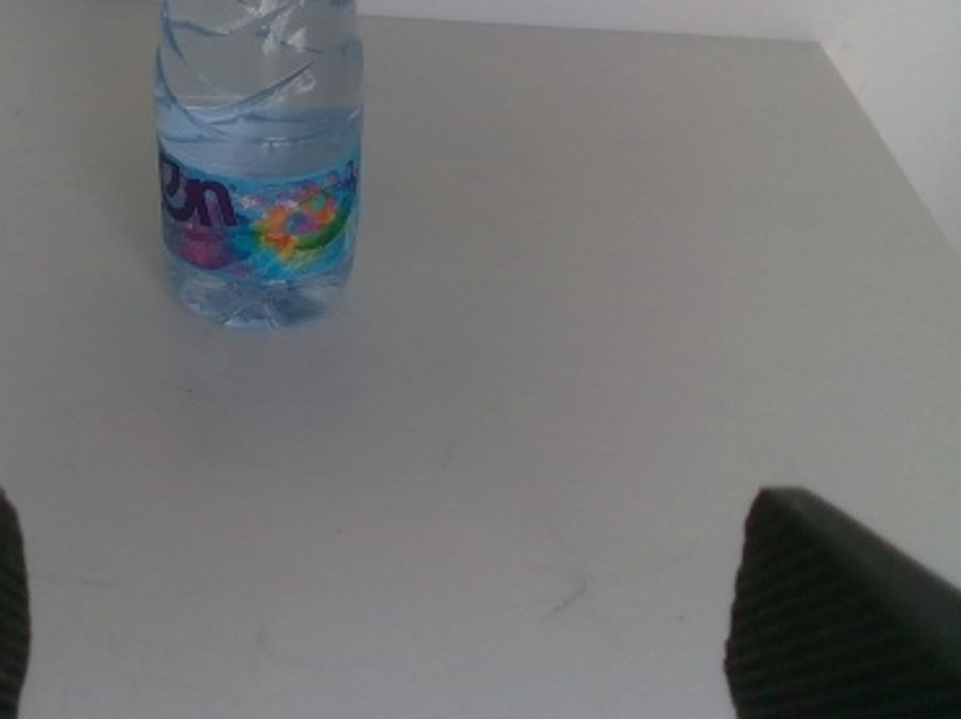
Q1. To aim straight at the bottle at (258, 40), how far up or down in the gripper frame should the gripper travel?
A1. up by 1.5 cm

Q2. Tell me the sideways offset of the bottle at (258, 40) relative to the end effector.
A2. left by 2.5 cm

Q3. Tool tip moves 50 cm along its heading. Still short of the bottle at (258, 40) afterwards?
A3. no

